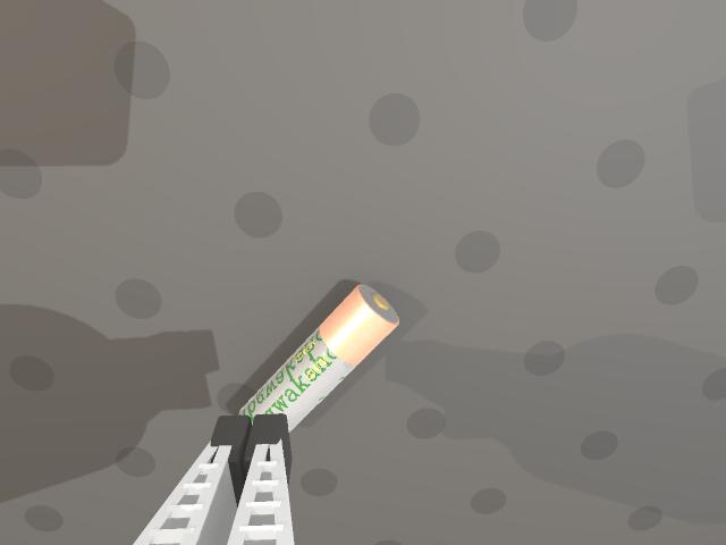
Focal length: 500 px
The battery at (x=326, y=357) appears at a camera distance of 0.161 m.
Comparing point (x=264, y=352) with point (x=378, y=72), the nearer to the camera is point (x=378, y=72).
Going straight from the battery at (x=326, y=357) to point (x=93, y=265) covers 0.081 m.
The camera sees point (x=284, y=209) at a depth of 0.159 m.
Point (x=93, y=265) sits 0.164 m from the camera.
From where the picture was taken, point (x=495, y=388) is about 0.190 m away.
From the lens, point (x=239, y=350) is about 0.179 m away.
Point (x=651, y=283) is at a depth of 0.175 m.
